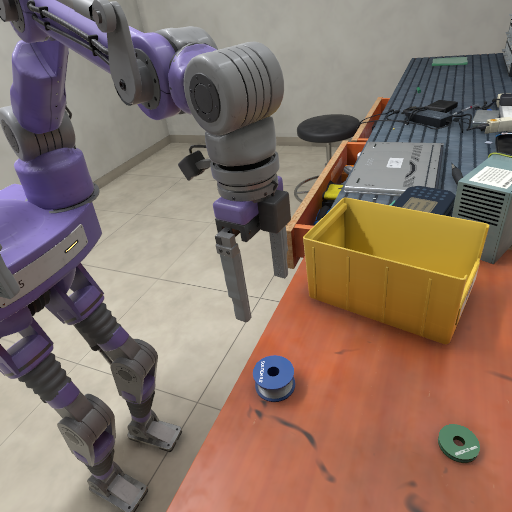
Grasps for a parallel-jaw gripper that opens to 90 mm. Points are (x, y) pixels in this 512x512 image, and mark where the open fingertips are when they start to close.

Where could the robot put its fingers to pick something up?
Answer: [[247, 385], [302, 377]]

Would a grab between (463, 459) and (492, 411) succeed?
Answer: No

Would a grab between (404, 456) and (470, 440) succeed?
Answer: No

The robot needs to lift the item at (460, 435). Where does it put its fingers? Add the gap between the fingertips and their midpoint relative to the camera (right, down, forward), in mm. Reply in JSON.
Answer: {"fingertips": [[424, 449], [491, 438]], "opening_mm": 79, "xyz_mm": [230, 214, 453]}

